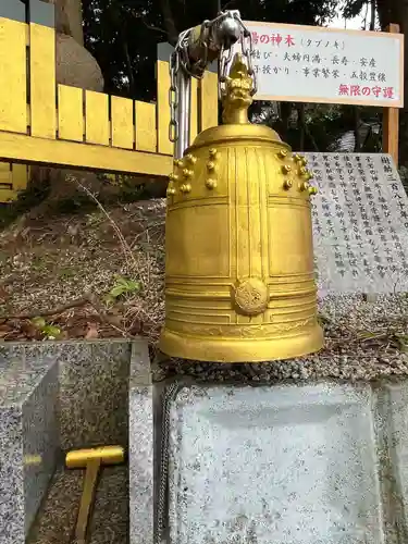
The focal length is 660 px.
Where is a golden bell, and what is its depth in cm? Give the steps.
Pixel: (240, 244)
Opposite edges: (238, 54), (240, 361)
Apparent span = sqrt((240 - 238)^2 + (361 - 54)^2) = 307 px
Real span ≈ 56.4 cm
Distance from the camera = focal length * real span / apparent span = 660 * 56.4 / 307 = 121.3 cm
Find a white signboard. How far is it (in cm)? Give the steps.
Pixel: (326, 65)
Opposite edges: (237, 50), (403, 74)
Apparent span = sqrt((403 - 237)^2 + (74 - 50)^2) = 168 px
Real span ≈ 63.0 cm
Distance from the camera = focal length * real span / apparent span = 660 * 63.0 / 168 = 247.5 cm
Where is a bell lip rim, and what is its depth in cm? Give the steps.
Pixel: (239, 347)
Opposite edges: (159, 347), (322, 347)
Apparent span = 322 - 159 = 163 px
Real span ≈ 29.5 cm
Distance from the camera = focal length * real span / apparent span = 660 * 29.5 / 163 = 119.4 cm
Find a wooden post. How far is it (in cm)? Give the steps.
Pixel: (391, 121)
Opposite edges: (393, 23), (395, 164)
Apparent span = sqrt((395 - 393)^2 + (164 - 23)^2) = 141 px
Real span ≈ 55.6 cm
Distance from the camera = focal length * real span / apparent span = 660 * 55.6 / 141 = 260.3 cm
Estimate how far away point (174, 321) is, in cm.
127.2
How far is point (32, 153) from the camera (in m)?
2.11
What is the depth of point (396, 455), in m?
1.28
